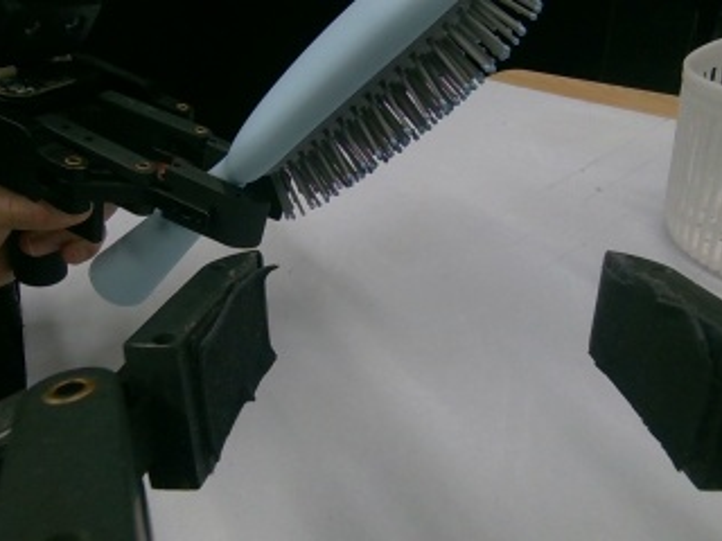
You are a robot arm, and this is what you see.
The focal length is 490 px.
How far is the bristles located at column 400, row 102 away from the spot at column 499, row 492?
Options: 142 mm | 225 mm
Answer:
142 mm
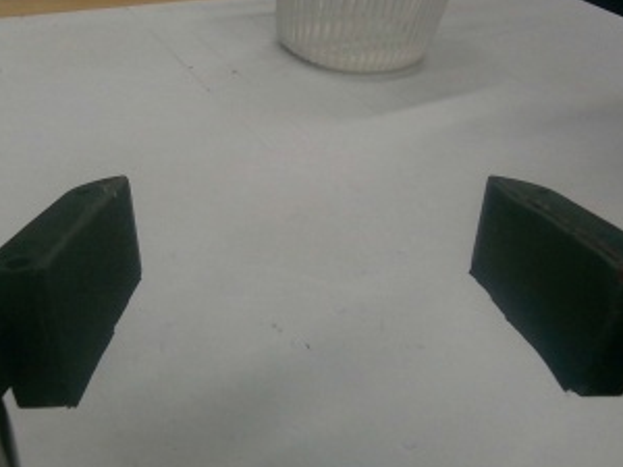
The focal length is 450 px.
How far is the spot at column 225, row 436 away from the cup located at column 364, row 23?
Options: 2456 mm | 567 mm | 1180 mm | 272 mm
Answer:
272 mm
